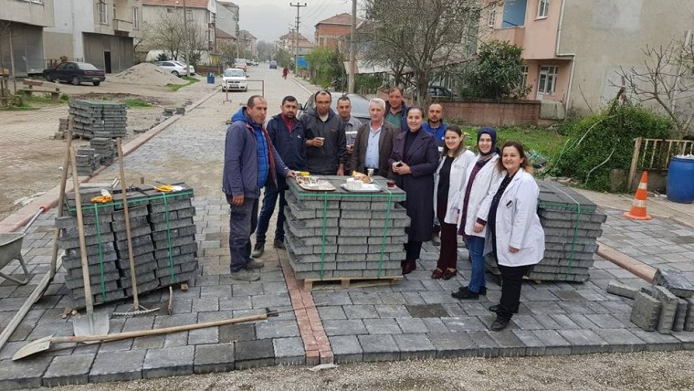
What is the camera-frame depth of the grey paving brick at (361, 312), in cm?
494.9
